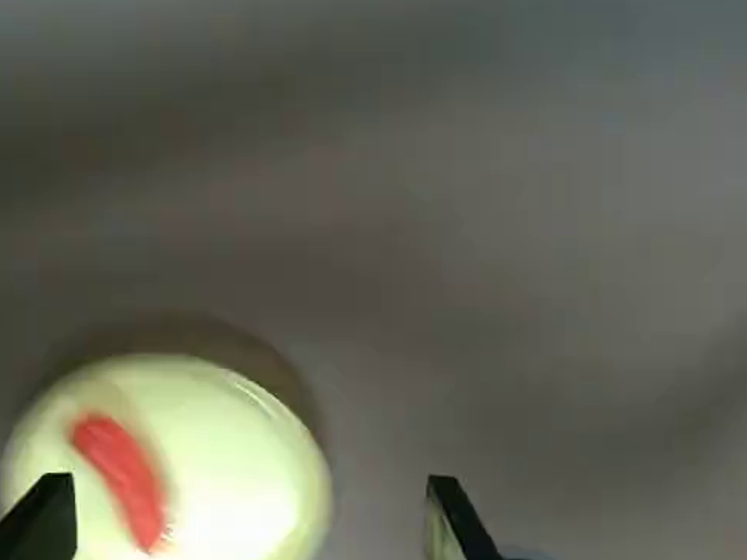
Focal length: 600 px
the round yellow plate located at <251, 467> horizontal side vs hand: Left.
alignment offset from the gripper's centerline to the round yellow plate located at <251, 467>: Left: 2 centimetres, then down: 9 centimetres.
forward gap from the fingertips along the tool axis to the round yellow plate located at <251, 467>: 20 centimetres.
